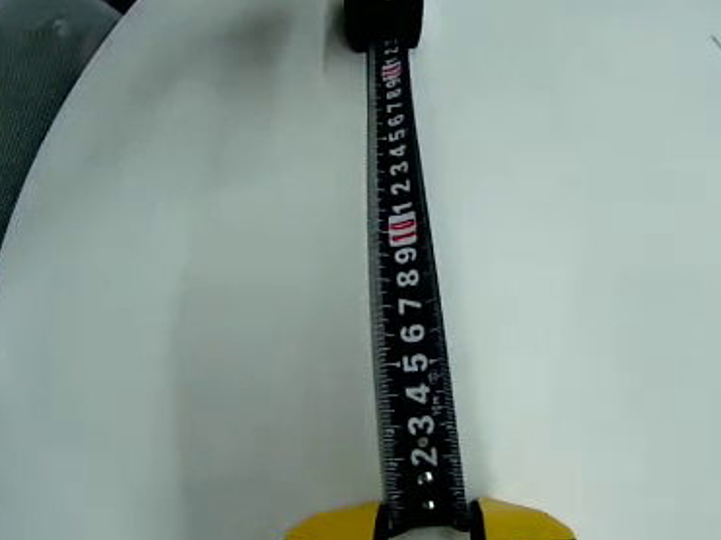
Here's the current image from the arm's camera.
Input: Next: the point at x=545, y=202 or the point at x=335, y=105, which is closer to the camera?
Output: point at x=545, y=202
Input: What's the depth of the point at x=506, y=278 in this frame (centimetres)? No need to be exact. Number only.
Output: 15
Input: What distance separates the point at x=135, y=30 from the camera (centimetres)? No need to be exact. Number only.
Output: 33
